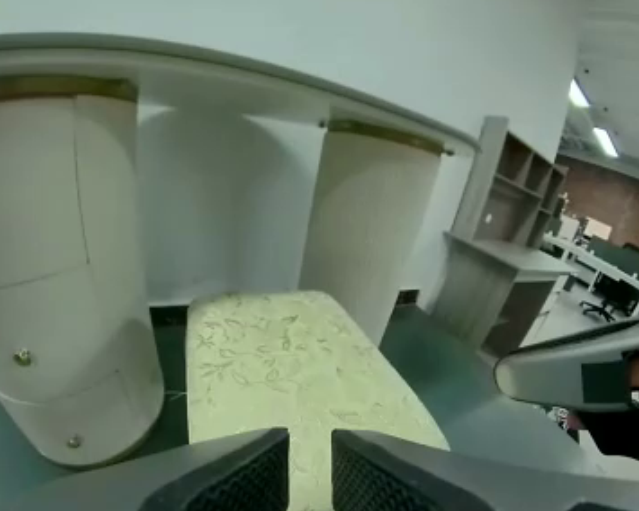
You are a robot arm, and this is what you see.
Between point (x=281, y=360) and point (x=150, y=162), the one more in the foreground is point (x=281, y=360).
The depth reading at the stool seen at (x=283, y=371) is 27.4 centimeters.
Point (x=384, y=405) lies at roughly 25.7 centimeters from the camera.
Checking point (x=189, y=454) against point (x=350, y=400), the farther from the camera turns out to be point (x=350, y=400).
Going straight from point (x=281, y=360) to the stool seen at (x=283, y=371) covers 1.7 centimeters.
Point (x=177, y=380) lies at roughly 66.7 centimeters from the camera.
